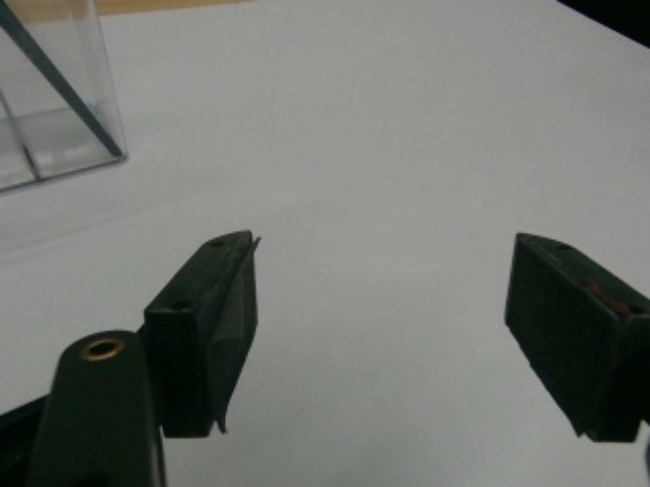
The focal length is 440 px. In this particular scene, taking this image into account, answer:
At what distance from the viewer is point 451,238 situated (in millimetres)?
231

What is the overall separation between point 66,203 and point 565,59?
442 mm

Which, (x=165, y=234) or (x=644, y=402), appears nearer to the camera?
(x=644, y=402)

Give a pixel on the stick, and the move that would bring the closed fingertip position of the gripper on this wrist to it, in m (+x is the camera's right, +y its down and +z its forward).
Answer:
(49, 78), offset (-0.126, -0.075, 0.070)

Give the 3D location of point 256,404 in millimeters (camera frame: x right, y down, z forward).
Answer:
(-24, 58, 158)

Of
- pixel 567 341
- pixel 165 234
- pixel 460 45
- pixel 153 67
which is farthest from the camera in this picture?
pixel 460 45

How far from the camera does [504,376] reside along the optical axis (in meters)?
0.180

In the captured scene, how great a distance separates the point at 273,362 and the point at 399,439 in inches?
2.13

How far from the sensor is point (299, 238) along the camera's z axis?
0.215 meters

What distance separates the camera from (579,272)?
79mm

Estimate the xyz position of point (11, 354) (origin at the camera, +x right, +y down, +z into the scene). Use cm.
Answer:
(-11.0, 3.9, 15.7)

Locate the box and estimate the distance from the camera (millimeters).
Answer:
[5, 112], 183 millimeters

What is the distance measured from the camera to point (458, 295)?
20.6 cm

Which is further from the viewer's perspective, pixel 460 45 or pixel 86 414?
pixel 460 45

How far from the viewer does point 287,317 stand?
0.184 m

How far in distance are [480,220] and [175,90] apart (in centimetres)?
20.5

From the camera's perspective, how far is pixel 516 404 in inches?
6.79

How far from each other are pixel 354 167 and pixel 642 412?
207 millimetres

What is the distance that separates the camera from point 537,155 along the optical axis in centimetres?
29.8
